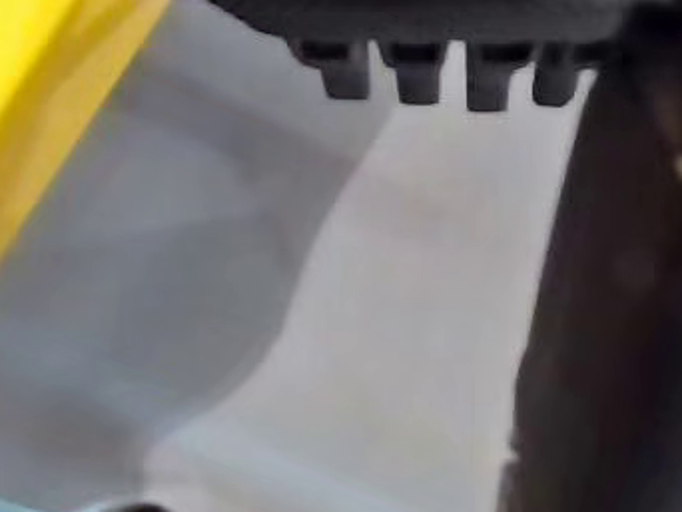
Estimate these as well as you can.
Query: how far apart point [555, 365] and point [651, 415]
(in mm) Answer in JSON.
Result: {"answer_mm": 13}
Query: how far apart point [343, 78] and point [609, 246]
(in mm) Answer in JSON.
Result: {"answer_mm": 62}
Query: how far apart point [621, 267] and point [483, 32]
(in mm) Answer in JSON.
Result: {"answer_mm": 32}
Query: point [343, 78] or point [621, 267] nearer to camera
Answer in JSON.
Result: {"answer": "point [621, 267]"}
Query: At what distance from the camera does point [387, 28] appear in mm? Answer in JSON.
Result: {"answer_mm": 69}
